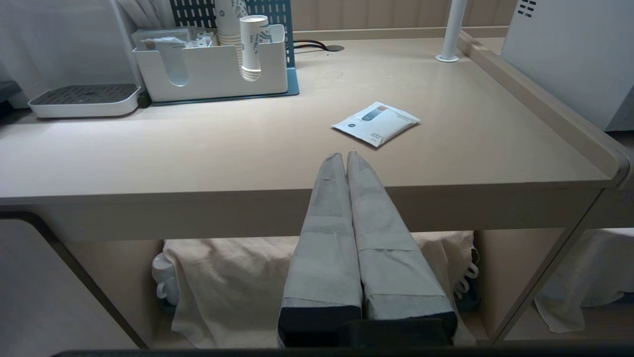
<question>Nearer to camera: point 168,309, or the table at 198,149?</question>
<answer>the table at 198,149</answer>
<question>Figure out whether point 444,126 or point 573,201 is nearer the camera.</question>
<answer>point 573,201</answer>
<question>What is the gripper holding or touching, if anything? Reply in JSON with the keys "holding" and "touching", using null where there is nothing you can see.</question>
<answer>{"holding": null, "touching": null}</answer>
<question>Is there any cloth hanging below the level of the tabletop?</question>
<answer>Yes, beige cloth.</answer>
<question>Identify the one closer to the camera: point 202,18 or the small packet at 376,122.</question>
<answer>the small packet at 376,122</answer>
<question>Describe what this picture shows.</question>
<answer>A gripper with two long grey fingers points toward a pale tabletop that has a small packet lying on it, with a white bin of supplies and part of a machine with a drip tray at the back left.</answer>
